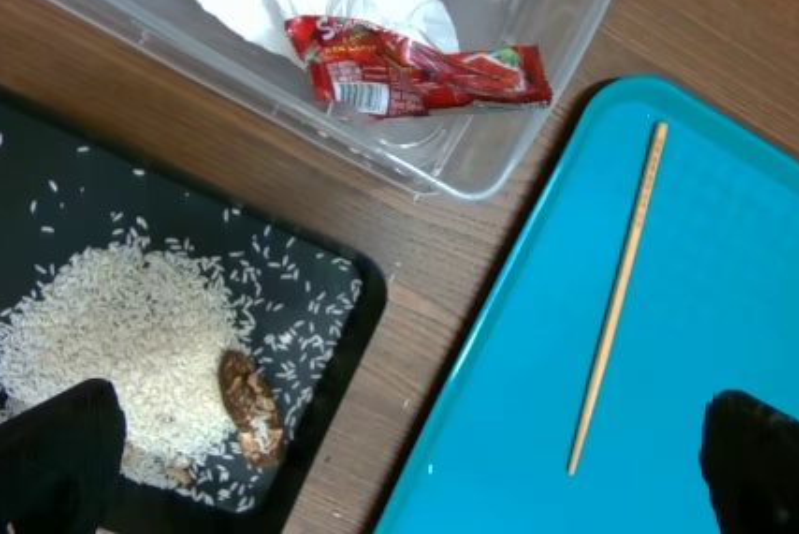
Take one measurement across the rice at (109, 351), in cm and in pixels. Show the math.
True size ≈ 12.0 cm
Edge pixels: (6, 321), (216, 383)
Size in pixels = √((216 - 6)² + (383 - 321)²) = 219 px
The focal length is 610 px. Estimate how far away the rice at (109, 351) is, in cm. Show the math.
Depth = focal length × true size / size in pixels = 610 × 12.0 / 219 = 33.4 cm
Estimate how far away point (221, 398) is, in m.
0.344
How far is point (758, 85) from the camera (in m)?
0.431
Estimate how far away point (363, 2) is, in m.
0.335
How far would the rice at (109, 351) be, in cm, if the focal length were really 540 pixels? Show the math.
Depth = focal length × true size / size in pixels = 540 × 12.0 / 219 = 29.6 cm
